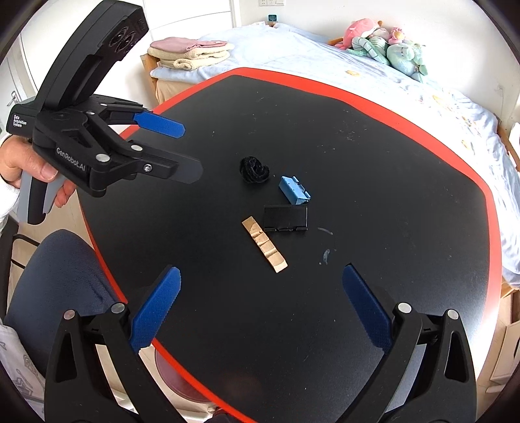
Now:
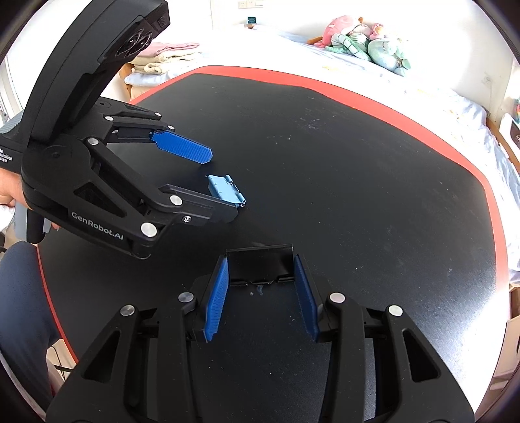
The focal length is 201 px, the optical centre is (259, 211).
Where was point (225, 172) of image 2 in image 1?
[289, 173]
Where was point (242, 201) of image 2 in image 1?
[308, 197]
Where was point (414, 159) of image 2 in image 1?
[426, 169]
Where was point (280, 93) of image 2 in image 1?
[318, 104]
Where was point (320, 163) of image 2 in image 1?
[357, 170]
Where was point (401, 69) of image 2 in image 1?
[418, 74]
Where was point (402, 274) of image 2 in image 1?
[414, 255]
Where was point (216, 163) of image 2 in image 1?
[278, 165]
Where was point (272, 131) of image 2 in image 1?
[318, 140]
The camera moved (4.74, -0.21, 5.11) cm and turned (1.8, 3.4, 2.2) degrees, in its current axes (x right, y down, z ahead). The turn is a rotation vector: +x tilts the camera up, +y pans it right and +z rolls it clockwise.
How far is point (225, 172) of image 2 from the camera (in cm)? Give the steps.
Same point in image 1: (289, 173)
Lens distortion: small
With the camera's turn undone = (289, 173) rotated by (-1.8, -3.4, -2.2) degrees = (275, 179)
Shift in x = 275 - 225 = 50 px
Pixels from centre = 275 - 259 = 16 px
Depth = (focal length * move right - pixels from centre * move ahead) / shift = (201 * 4.74 - 16 * 5.11) / 50 = (952.74 - 81.76) / 50 = 870.98 / 50 = 17.4 cm
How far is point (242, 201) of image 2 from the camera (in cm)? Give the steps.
Same point in image 1: (308, 197)
Lens distortion: small
With the camera's turn undone = (308, 197) rotated by (-1.8, -3.4, -2.2) degrees = (295, 202)
Shift in x = 295 - 242 = 53 px
Pixels from centre = 295 - 259 = 36 px
Depth = (focal length * move right - pixels from centre * move ahead) / shift = (201 * 4.74 - 36 * 5.11) / 53 = (952.74 - 183.96) / 53 = 768.78 / 53 = 14.5 cm
